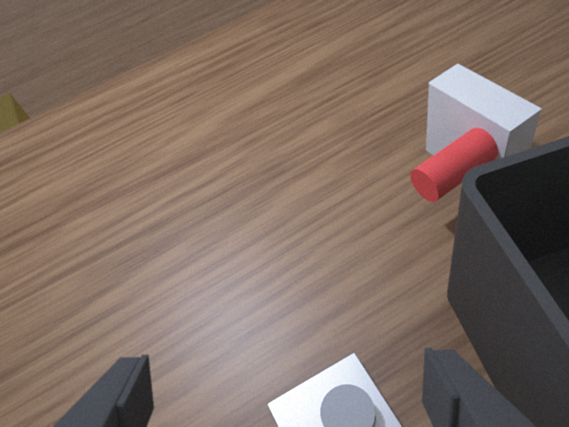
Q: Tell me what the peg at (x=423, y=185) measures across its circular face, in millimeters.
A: ~28 millimetres.
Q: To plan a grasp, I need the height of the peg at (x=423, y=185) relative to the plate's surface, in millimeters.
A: ~58 millimetres.
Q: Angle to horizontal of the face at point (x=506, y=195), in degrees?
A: ~90 degrees.
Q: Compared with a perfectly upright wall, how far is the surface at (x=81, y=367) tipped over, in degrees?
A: ~90 degrees.
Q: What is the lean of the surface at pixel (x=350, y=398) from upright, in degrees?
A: ~90 degrees.
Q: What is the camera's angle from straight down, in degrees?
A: ~39 degrees.
